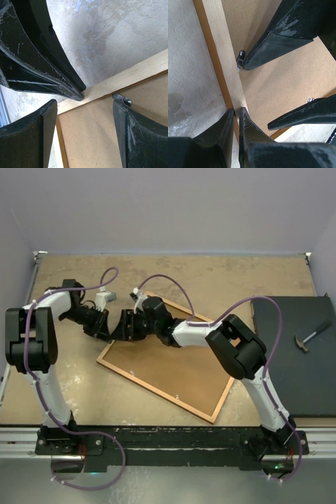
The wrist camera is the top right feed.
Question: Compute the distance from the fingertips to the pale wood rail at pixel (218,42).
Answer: 6.8 cm

